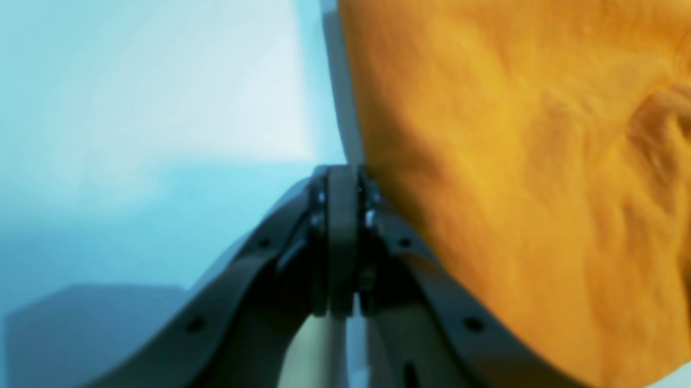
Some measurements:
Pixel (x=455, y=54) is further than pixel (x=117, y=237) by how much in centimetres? 2.3
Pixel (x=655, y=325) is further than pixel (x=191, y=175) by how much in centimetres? 3.9
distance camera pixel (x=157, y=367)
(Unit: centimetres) 5.2
